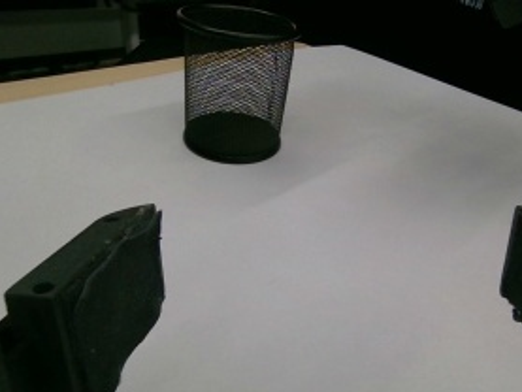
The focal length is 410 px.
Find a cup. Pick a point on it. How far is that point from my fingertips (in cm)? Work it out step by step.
Where the fingertips would meet: pixel (343, 233), depth ≈ 11.2 cm
Cup: pixel (238, 85), depth ≈ 28.9 cm
Ahead = object depth - fingertip depth = 28.9 - 11.2 = 17.7 cm
Right of the fingertips ≈ -5.8 cm
Down from the fingertips ≈ -10.2 cm
Total distance = √(ahead² + right² + down²) = √(17.7² + (-5.8)² + (-10.2)²) = 21.2 cm
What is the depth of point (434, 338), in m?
0.220
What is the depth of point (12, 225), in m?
0.237
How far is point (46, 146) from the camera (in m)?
0.308
